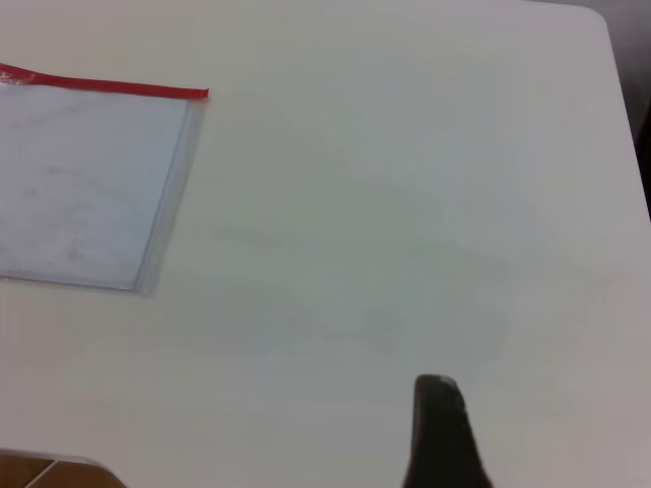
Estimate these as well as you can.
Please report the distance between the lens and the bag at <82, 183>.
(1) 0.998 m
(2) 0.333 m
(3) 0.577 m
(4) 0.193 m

3

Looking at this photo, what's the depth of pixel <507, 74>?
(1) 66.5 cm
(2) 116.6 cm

1

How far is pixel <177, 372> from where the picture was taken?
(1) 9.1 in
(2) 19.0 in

2

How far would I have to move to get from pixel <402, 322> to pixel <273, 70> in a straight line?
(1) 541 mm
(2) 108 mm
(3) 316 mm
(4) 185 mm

3

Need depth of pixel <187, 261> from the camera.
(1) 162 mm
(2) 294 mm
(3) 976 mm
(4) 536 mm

4

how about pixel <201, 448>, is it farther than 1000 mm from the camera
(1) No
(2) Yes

1

